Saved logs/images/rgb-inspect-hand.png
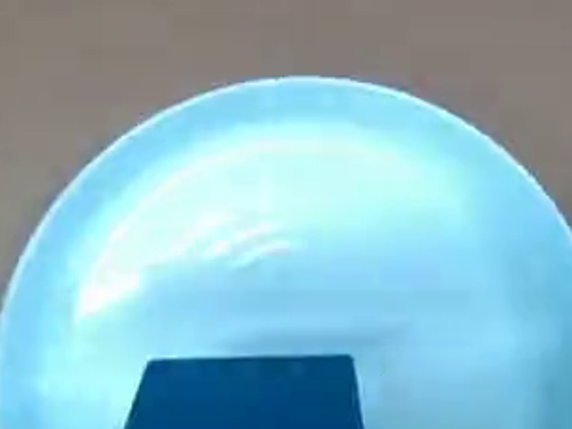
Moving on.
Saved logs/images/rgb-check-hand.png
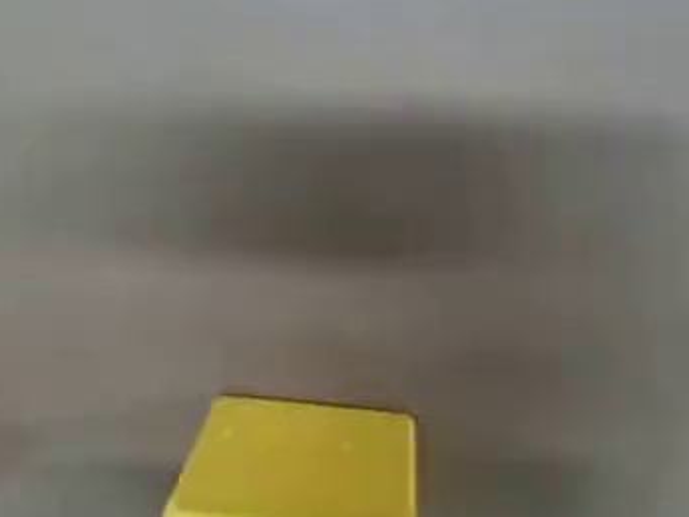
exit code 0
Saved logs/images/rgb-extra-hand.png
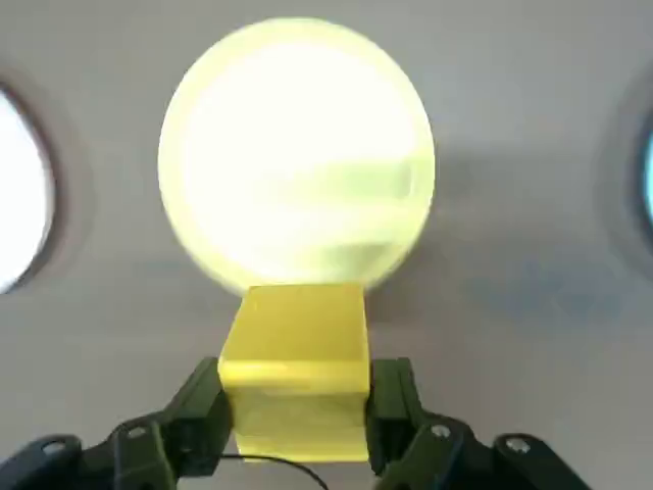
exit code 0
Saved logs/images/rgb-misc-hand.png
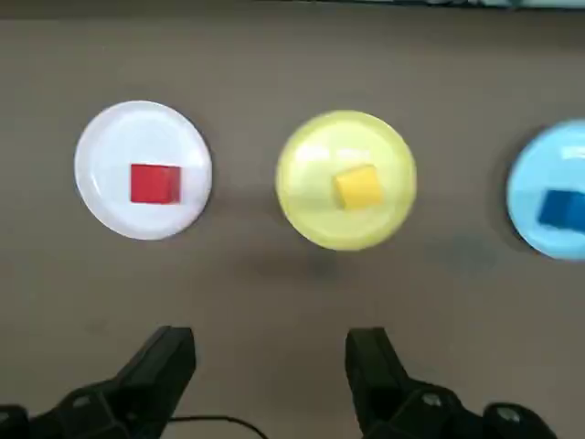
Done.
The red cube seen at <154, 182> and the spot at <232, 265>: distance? 6.2 in
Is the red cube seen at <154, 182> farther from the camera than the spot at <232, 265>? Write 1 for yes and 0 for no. 0
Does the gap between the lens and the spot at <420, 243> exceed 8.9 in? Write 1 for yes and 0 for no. 1
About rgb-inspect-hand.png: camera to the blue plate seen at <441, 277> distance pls 9.3 in
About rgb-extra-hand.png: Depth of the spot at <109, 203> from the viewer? 11.7 in
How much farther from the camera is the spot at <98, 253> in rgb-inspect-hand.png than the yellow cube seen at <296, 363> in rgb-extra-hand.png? 4.3 in
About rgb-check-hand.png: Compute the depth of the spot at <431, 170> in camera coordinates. 6.7 in
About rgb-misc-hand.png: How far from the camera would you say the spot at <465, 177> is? 19.3 in
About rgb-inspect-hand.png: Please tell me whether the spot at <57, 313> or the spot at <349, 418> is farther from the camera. The spot at <57, 313>
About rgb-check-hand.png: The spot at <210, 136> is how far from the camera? 6.7 in
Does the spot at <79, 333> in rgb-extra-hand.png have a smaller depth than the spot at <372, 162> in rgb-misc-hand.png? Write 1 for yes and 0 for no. 1
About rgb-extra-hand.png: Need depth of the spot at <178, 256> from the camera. 11.9 in
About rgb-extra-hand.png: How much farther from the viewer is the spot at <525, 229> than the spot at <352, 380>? 6.1 in
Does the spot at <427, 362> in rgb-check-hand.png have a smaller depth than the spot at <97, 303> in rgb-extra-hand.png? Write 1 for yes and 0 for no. 1
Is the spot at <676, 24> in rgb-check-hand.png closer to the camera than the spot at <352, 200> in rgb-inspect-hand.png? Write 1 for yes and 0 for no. 1
